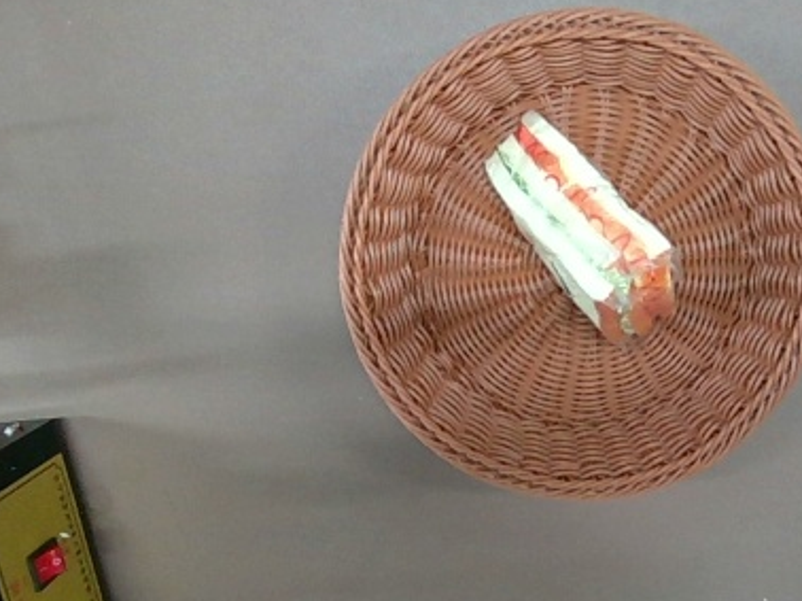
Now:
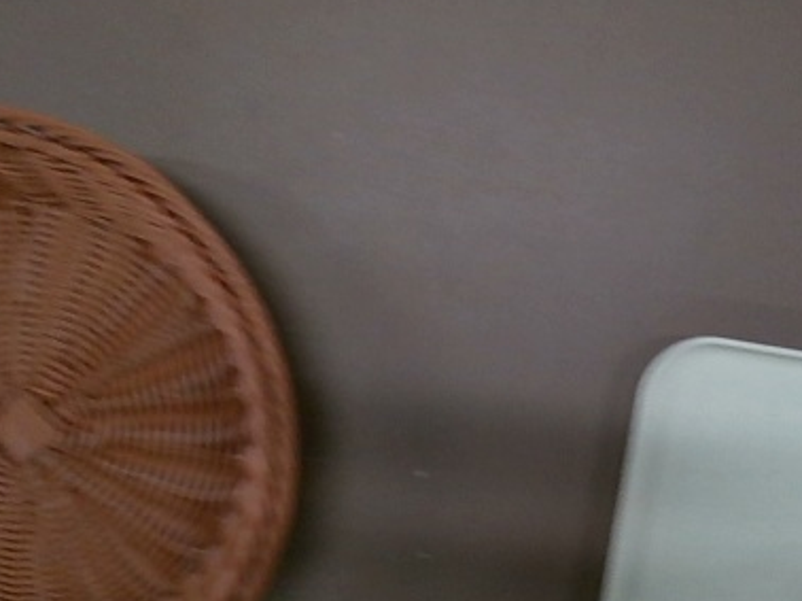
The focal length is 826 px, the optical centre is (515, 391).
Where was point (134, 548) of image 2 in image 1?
[674, 341]
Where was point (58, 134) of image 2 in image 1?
[621, 22]
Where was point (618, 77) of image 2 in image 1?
out of view
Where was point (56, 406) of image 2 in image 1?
hidden
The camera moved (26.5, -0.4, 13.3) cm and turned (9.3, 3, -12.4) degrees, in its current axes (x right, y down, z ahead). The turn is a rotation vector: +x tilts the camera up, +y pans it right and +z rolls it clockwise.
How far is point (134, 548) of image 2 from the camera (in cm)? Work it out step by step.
Match in image 1: (674, 341)
Lens distortion: small
With the camera's turn undone = (674, 341) rotated by (-9.3, -3, 12.4) degrees = (623, 505)
Shift in x = 623 - 134 = 489 px
Pixels from centre = 623 - 515 = 108 px
Depth = (focal length · move right - pixels from centre · move ahead) / shift = (826 · 26.5 - 108 · 13.3) / 489 = (21889 - 1436.4) / 489 = 20452.6 / 489 = 41.8 cm
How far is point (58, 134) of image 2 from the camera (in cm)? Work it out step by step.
Match in image 1: (621, 22)
Lens distortion: small
With the camera's turn undone = (621, 22) rotated by (-9.3, -3, 12.4) degrees = (631, 199)
Shift in x = 631 - 58 = 573 px
Pixels from centre = 631 - 515 = 116 px
Depth = (focal length · move right - pixels from centre · move ahead) / shift = (826 · 26.5 - 116 · 13.3) / 573 = (21889 - 1542.8) / 573 = 20346.2 / 573 = 35.5 cm
